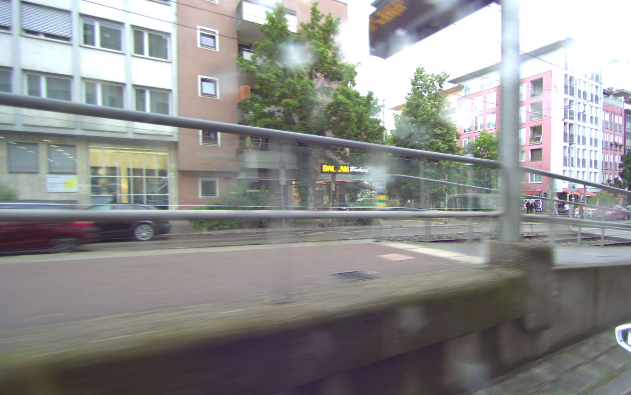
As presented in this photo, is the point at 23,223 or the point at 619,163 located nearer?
the point at 23,223

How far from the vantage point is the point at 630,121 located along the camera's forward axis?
54252 mm

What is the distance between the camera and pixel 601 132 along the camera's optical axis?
49.0 m

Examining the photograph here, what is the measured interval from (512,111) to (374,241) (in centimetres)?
211

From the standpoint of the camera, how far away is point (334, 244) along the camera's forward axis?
12.9 ft

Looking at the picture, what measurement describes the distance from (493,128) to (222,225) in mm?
14740

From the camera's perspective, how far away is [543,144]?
4223 cm

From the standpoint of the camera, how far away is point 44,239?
8457mm

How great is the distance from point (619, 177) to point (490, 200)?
5769 cm

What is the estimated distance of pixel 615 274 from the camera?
3770mm

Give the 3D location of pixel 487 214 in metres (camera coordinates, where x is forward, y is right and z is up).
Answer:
(2.82, 1.48, -0.12)

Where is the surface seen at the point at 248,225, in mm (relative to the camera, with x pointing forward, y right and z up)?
(16446, -3536, -1259)

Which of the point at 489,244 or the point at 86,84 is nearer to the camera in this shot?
the point at 86,84

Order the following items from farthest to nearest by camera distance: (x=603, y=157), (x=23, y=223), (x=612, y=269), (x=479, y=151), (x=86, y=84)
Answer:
(x=603, y=157)
(x=23, y=223)
(x=479, y=151)
(x=612, y=269)
(x=86, y=84)

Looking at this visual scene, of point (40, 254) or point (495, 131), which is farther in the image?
point (40, 254)

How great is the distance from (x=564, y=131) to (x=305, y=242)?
5076 centimetres

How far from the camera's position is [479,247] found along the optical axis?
8.91 ft

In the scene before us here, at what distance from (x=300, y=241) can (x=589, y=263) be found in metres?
3.20

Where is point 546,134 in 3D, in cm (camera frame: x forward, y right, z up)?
(4191, 2961, 811)

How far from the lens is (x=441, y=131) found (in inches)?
1194

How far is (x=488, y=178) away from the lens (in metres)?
2.86

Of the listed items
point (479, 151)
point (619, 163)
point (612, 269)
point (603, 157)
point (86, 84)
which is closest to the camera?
point (86, 84)

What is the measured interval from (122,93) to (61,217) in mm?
9488
